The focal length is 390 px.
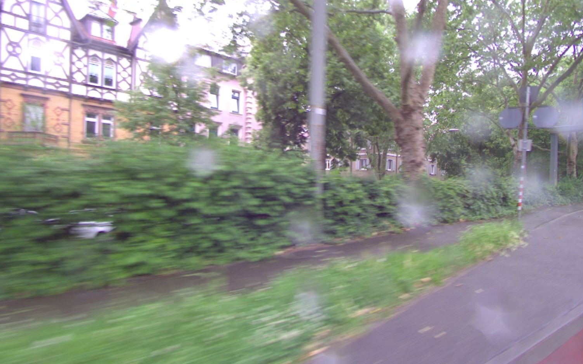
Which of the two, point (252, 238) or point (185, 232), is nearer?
point (185, 232)

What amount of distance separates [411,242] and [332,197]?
6.46 ft

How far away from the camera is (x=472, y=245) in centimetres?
759

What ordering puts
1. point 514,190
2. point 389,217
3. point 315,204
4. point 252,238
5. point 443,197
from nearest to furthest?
point 252,238 < point 315,204 < point 389,217 < point 443,197 < point 514,190

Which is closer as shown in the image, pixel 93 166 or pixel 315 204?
pixel 93 166

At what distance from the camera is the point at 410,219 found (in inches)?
405

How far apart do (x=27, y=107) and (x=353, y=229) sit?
24.7 meters

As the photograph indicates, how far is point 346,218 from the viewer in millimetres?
8926

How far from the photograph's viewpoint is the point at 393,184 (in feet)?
34.3

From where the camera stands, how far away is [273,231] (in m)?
7.47

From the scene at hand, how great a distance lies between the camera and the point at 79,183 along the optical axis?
16.2ft

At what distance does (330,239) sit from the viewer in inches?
326

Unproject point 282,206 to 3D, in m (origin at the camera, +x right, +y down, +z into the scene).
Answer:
(-0.16, 0.44, 7.15)

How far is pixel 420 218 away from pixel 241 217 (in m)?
6.29

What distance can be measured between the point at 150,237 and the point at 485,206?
1197 cm

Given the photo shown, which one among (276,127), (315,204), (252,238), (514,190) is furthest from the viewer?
(276,127)

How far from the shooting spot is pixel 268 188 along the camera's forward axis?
7.20 metres

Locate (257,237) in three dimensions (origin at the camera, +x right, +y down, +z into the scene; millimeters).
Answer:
(-607, 983, 7076)

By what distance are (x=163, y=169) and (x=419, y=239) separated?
229 inches

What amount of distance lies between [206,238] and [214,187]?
814 mm

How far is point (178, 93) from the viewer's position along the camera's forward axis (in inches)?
749

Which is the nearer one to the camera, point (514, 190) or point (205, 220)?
point (205, 220)

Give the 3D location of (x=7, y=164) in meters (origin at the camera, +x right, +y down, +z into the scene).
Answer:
(-3.49, -0.20, 4.82)
